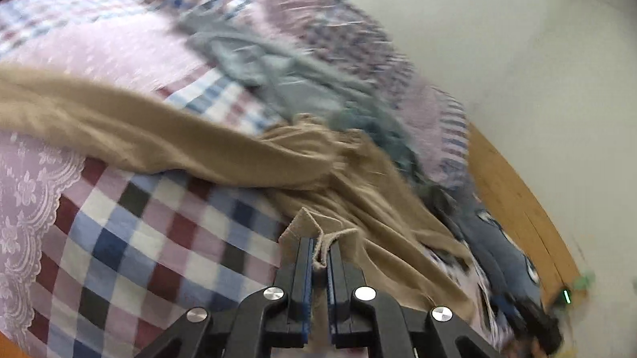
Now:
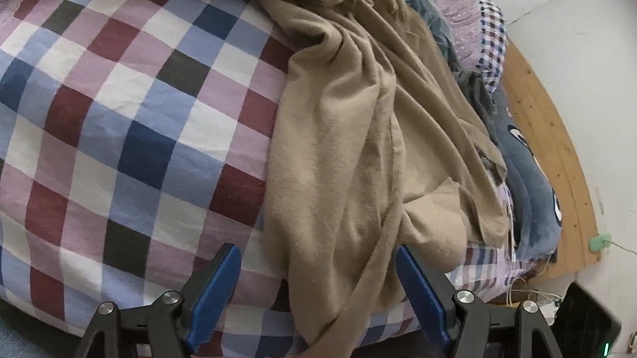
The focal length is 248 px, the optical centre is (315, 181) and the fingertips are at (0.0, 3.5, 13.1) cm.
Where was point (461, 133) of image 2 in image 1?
[418, 253]
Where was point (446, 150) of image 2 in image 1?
[404, 272]
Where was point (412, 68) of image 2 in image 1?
[375, 218]
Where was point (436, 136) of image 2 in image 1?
[396, 264]
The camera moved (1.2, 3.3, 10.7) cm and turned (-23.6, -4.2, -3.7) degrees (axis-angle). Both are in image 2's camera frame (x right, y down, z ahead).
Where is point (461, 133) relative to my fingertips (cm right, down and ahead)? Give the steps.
In image 1: (418, 253)
Lens distortion: too large to triangulate
Depth by eye ≈ 25.8 cm
Right of the camera ≈ 17.6 cm
Down from the camera ≈ -5.8 cm
Offset = (right, down, depth) - fingertips = (17.6, -5.8, 25.8) - (0.0, 3.5, 13.1) = (17.6, -9.3, 12.7) cm
Between the fingers? no
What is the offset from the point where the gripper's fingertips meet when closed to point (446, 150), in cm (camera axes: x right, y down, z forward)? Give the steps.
In image 1: (404, 272)
Lens distortion: too large to triangulate
Depth by eye ≈ 23.4 cm
Right of the camera ≈ 13.8 cm
Down from the camera ≈ -3.3 cm
Offset = (right, down, depth) - fingertips = (13.8, -3.3, 23.4) - (0.0, 3.5, 13.1) = (13.8, -6.8, 10.3) cm
Between the fingers? no
